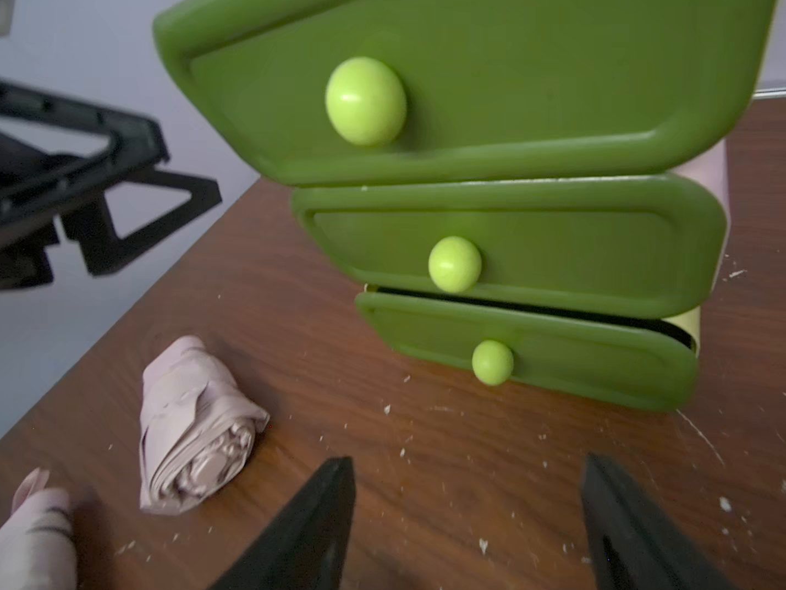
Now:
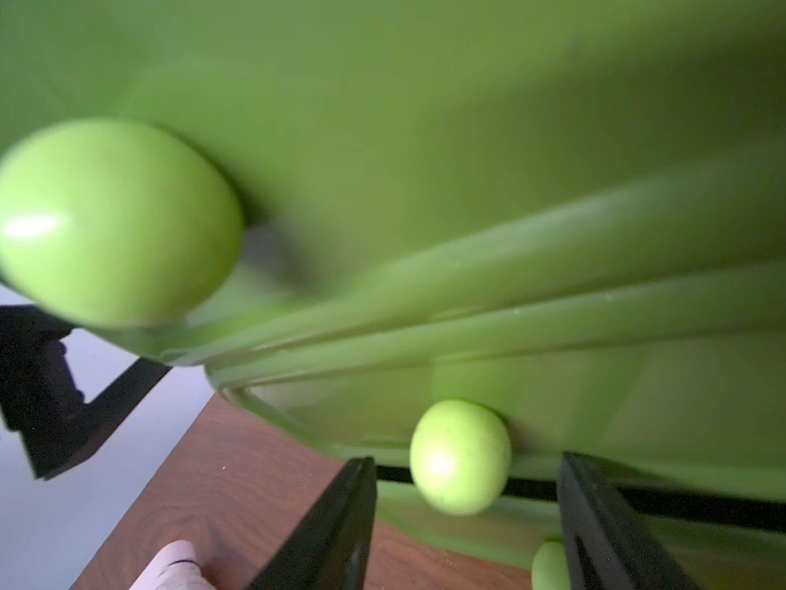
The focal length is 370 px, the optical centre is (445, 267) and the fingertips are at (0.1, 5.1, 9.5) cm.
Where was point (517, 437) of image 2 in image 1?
[485, 265]
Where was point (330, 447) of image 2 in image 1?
[353, 271]
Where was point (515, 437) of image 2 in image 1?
[483, 265]
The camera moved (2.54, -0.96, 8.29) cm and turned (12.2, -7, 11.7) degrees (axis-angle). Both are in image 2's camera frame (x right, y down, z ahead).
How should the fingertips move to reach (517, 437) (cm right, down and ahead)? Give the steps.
In image 1: (485, 265)
Lens distortion: small, but non-square pixels can throw off triangulation
Estimated depth ≈ 8.8 cm
Right of the camera ≈ 1.7 cm
Down from the camera ≈ 3.8 cm
Offset = (right, down, depth) - fingertips = (1.7, 3.8, 8.8) - (0.1, 5.1, 9.5) = (1.6, -1.3, -0.7) cm
Between the fingers? maybe
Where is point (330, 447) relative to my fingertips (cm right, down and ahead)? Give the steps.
In image 1: (353, 271)
Lens distortion: small, but non-square pixels can throw off triangulation
Estimated depth ≈ 13.6 cm
Right of the camera ≈ -4.2 cm
Down from the camera ≈ 6.2 cm
Offset = (right, down, depth) - fingertips = (-4.2, 6.2, 13.6) - (0.1, 5.1, 9.5) = (-4.3, 1.1, 4.1) cm
Between the fingers? no
